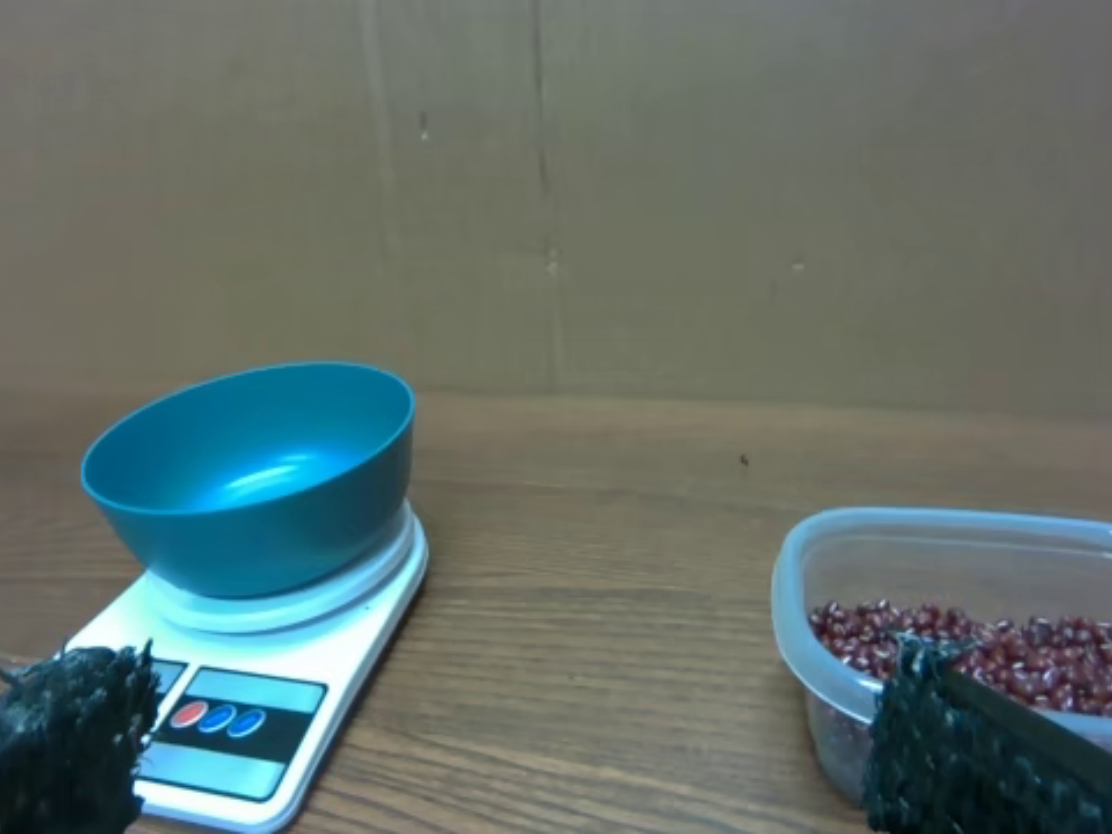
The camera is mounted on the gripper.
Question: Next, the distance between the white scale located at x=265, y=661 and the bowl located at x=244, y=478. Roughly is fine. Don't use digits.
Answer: One hundred forty-two millimetres

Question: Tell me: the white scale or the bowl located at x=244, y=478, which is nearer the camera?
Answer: The white scale

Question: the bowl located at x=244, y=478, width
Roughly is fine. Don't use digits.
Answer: One hundred thirty-seven millimetres

